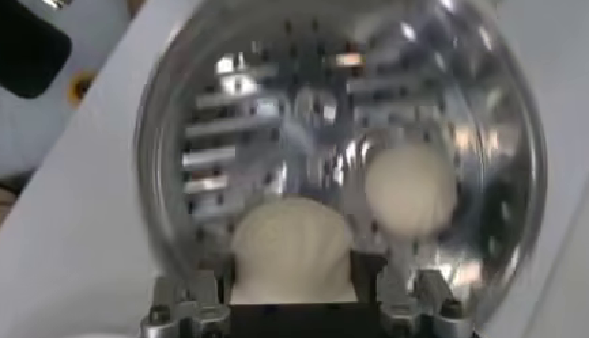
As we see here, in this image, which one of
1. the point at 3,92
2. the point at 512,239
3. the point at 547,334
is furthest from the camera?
the point at 3,92

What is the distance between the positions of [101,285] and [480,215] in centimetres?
39.0

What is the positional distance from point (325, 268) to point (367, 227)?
0.493 ft

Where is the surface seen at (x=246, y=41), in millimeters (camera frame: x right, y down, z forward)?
(-40, -106, 371)

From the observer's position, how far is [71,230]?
48.2 cm

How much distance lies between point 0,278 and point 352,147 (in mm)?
397

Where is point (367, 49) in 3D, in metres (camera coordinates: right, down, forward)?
(0.063, -0.103, 0.388)

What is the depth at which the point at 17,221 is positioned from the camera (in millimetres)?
474

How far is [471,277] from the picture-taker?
1.149 feet

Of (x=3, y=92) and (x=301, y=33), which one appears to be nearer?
(x=301, y=33)

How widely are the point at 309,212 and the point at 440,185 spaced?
0.521ft

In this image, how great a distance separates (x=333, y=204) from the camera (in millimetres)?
375

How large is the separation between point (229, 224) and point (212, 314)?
214mm

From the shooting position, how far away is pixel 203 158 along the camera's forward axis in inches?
14.41

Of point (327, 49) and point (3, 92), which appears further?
point (3, 92)

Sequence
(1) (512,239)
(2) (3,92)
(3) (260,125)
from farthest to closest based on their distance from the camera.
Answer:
(2) (3,92), (3) (260,125), (1) (512,239)

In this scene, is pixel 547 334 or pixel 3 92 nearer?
pixel 547 334

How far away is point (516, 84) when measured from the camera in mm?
340

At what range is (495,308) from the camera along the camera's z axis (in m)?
0.318

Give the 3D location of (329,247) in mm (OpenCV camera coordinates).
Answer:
(18, 41, 231)

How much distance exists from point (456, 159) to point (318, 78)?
13.5 cm

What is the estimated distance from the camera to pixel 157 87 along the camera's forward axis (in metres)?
0.302

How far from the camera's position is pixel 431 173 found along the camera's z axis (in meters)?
0.354
